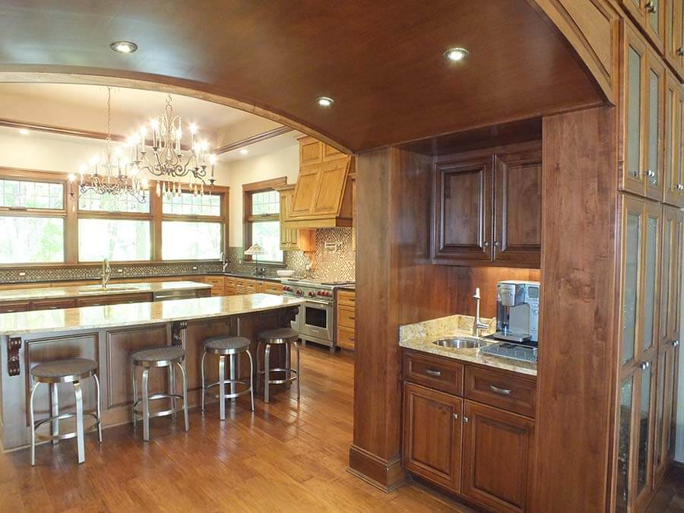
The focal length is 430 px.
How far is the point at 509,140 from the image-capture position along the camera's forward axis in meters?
2.51

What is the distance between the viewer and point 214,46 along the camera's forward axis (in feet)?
5.46

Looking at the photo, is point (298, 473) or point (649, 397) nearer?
point (649, 397)

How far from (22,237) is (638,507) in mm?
8261

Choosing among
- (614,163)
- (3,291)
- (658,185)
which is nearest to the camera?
(614,163)

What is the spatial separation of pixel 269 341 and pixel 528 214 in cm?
263

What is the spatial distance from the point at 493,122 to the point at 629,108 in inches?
23.1

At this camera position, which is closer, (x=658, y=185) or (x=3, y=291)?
(x=658, y=185)

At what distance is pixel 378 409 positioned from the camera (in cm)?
280

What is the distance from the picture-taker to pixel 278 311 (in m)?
4.68

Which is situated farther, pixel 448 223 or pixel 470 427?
pixel 448 223

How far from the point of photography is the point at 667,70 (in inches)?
94.3

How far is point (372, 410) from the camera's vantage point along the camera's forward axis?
9.31ft

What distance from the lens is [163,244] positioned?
27.3 feet

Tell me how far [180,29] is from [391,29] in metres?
0.74

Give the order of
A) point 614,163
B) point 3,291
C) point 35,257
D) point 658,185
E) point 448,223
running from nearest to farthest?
point 614,163
point 658,185
point 448,223
point 3,291
point 35,257

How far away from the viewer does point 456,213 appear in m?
2.82

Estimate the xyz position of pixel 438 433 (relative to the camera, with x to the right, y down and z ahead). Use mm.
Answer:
(575, 1050, 2580)

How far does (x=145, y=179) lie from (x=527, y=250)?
181 inches

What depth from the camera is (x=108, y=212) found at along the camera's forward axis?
7688 mm

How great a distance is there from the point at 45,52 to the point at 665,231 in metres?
3.19

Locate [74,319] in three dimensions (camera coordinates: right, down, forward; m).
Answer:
(-2.07, 0.49, 3.37)

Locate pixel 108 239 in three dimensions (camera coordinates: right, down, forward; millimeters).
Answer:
(-4172, -298, 7766)
